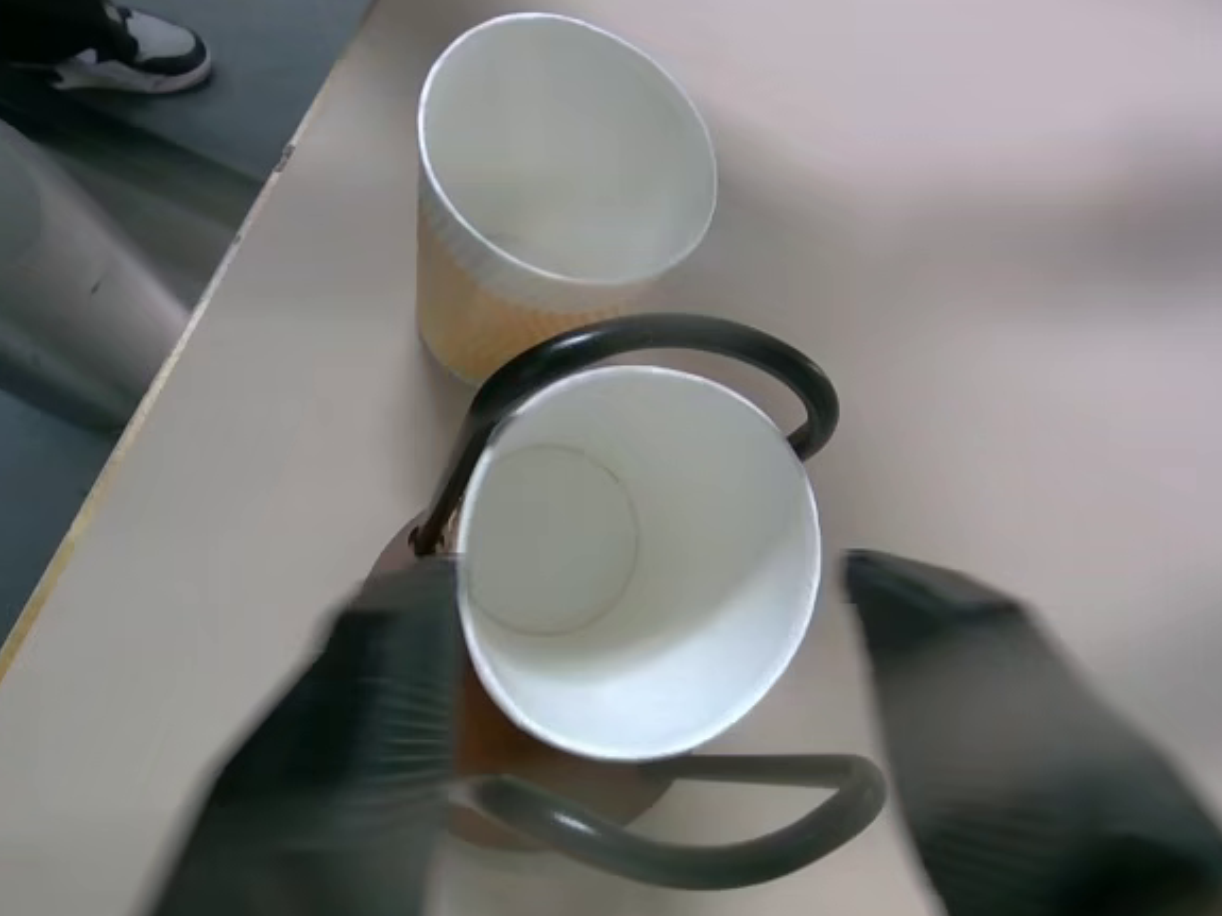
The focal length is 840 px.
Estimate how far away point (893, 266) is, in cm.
32.0
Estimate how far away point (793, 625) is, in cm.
15.9
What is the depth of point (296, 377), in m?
0.245
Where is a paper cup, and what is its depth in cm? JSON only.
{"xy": [568, 166], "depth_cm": 23.3}
